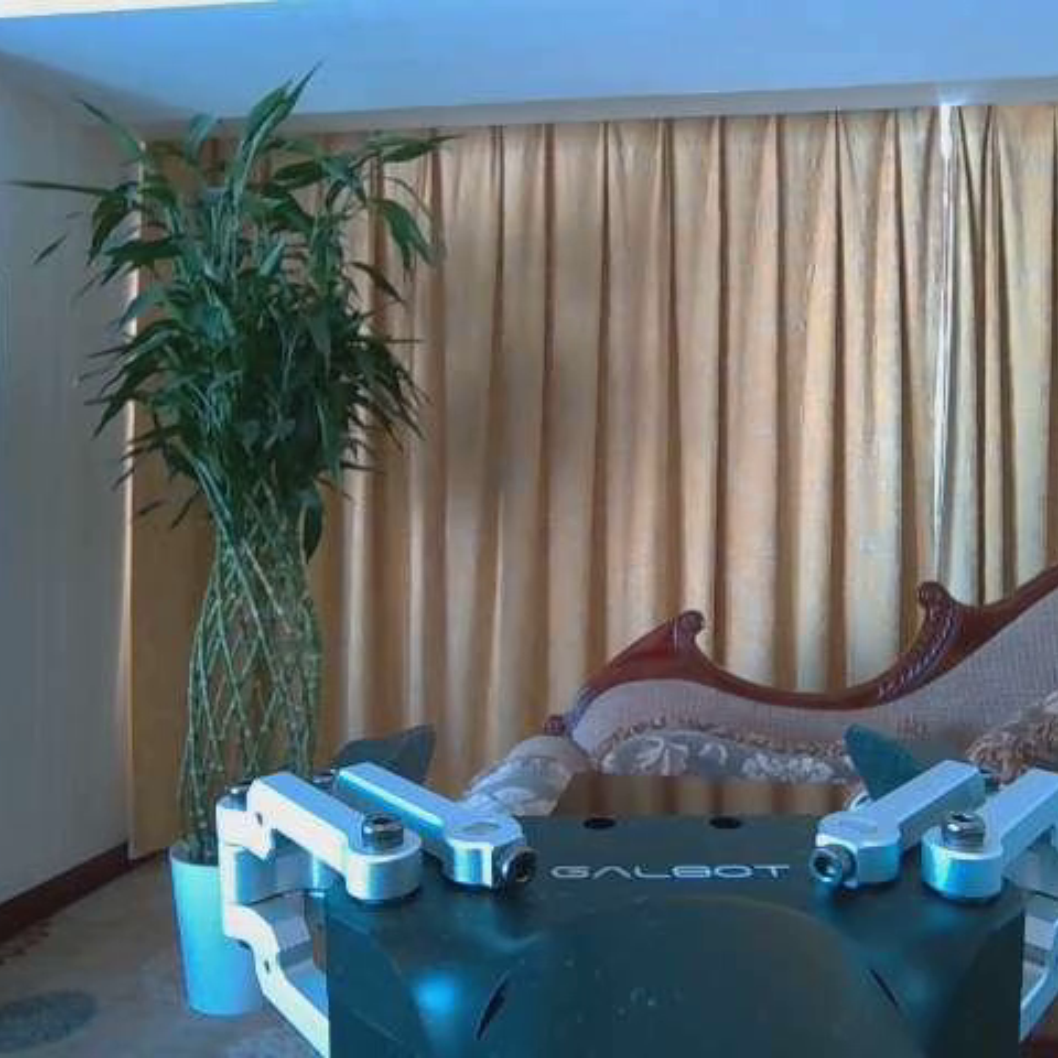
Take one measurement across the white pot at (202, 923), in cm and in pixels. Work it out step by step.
True size: about 39.5 cm
Opposite edges: (180, 846), (230, 1015)
Apparent size = sqrt((230 - 180)^2 + (1015 - 846)^2) = 176 px
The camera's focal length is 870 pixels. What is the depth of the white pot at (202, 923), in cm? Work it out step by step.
Depth = focal length * true size / apparent size = 870 * 39.5 / 176 = 195.3 cm
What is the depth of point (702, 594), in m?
2.581
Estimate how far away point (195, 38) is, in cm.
207.7
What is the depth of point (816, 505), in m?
2.538
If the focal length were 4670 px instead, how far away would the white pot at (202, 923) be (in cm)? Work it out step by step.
Depth = focal length * true size / apparent size = 4670 * 39.5 / 176 = 1048.1 cm
